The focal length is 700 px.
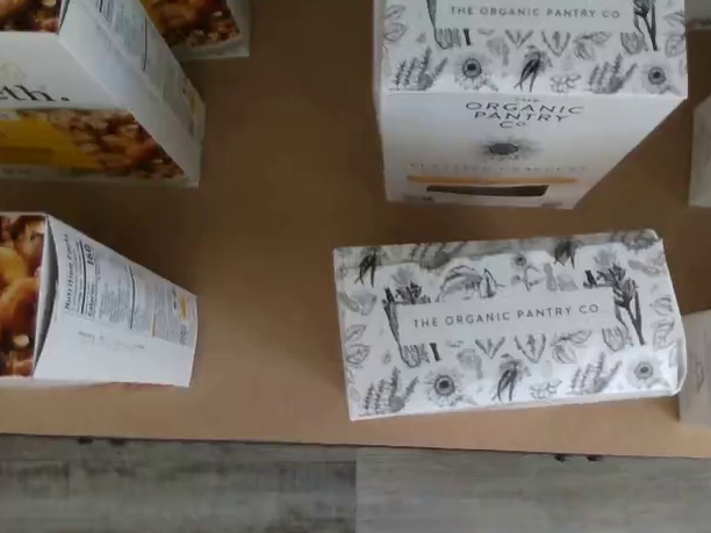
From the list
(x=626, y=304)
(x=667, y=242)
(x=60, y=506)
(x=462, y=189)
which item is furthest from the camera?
(x=60, y=506)

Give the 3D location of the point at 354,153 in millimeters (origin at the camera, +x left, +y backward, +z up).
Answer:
(0, -460, 74)

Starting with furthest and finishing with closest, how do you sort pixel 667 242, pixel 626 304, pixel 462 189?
pixel 667 242 → pixel 462 189 → pixel 626 304

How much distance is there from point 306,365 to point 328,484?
0.356 ft

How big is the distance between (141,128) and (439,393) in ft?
0.68

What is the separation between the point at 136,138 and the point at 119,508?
274mm

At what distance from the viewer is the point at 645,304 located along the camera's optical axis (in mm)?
246

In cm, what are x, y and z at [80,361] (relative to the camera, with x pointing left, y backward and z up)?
(10.6, -27.2, -3.7)

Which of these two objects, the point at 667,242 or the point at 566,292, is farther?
the point at 667,242

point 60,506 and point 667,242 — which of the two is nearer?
point 667,242

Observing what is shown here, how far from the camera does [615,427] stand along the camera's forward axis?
0.42m

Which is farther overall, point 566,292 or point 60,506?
point 60,506

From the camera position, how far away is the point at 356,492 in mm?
491

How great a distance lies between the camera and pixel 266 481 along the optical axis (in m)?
0.49

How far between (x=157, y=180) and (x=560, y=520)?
35.3 cm

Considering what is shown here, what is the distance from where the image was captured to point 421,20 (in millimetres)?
274

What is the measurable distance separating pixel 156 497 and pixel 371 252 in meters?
0.32

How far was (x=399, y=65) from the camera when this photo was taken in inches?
10.79

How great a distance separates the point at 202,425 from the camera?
17.04 inches

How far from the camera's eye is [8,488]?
501mm

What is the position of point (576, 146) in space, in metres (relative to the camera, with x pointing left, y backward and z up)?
(-0.104, -0.331, 0.056)

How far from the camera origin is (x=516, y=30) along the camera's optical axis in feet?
0.90

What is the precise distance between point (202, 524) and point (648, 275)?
367 mm
